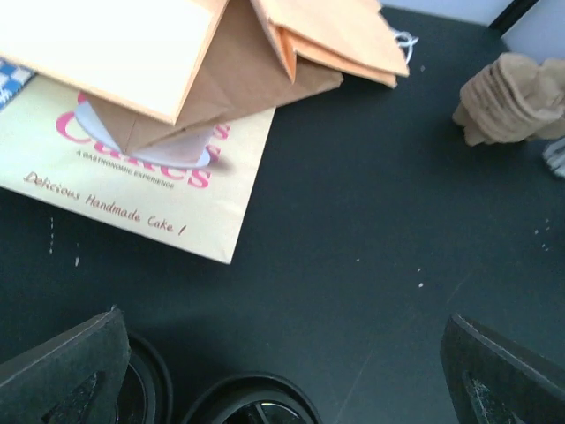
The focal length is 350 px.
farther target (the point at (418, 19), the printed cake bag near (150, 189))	point at (418, 19)
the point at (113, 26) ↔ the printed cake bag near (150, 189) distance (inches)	5.5
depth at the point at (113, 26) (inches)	11.2
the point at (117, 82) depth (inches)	11.4
